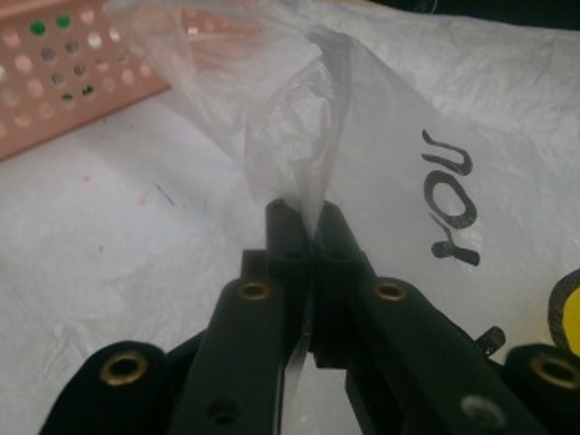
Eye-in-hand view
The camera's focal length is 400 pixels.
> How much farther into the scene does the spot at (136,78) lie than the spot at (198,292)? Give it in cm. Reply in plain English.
The spot at (136,78) sits 10.0cm further back.
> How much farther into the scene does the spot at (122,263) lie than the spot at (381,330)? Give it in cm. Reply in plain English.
The spot at (122,263) sits 12.4cm further back.
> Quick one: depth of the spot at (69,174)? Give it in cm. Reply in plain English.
Estimated at 23.3cm.
